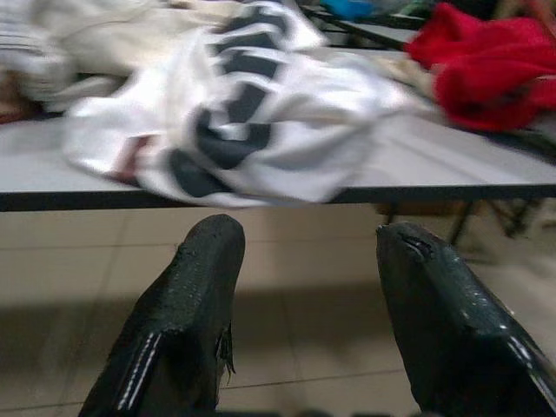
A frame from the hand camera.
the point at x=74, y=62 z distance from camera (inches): 12.6
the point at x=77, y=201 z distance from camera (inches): 9.6
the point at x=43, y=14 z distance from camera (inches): 12.2
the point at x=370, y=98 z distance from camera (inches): 9.4
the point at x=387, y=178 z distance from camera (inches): 11.7
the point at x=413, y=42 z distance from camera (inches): 26.6
